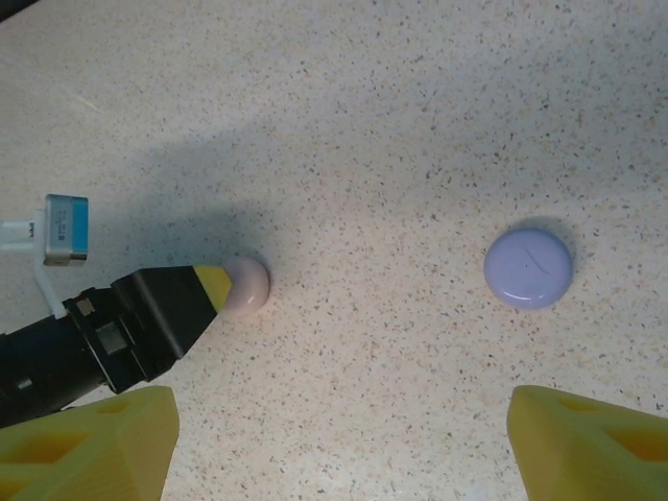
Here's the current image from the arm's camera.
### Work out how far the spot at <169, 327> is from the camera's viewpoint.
9.9 inches.

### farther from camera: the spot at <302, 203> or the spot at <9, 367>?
The spot at <302, 203>.

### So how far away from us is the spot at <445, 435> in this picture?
10.2 inches.

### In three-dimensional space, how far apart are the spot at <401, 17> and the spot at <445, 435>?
12.5 inches.

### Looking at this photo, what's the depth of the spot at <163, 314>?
9.8 inches.

